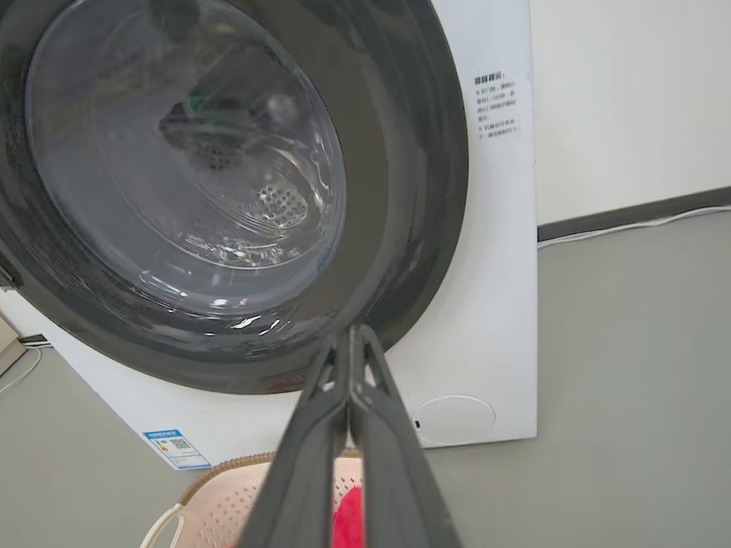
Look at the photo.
Quick one: depth of the point at (457, 24)? Measure in inches. Answer in JSON. -> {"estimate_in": 10.3}
Depth comparison between the point at (71, 27) and the point at (110, 90): which is farther? Answer in JSON. -> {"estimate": "point at (110, 90)"}
Estimate the real-world distance between the point at (110, 90) and the point at (457, 24). Measure in inches. Answer in JSON. -> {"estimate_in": 11.6}
Is the point at (649, 88) more remote from the camera than the point at (202, 206)? Answer in JSON. -> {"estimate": true}
If I drew a straight line from the point at (217, 237) to the point at (202, 206), how long would it be? Measure in inches. Answer in JSON. -> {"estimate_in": 1.5}
